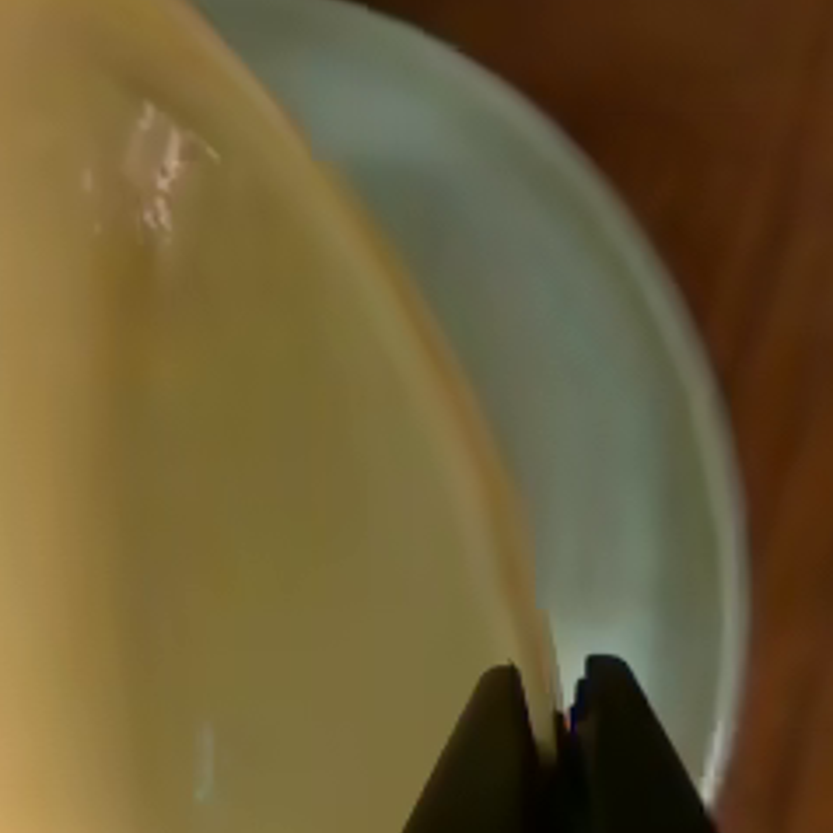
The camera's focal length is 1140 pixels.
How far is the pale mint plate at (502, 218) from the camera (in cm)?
17.5
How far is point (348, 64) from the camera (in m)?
0.180
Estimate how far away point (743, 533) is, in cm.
17.0
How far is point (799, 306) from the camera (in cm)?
17.3
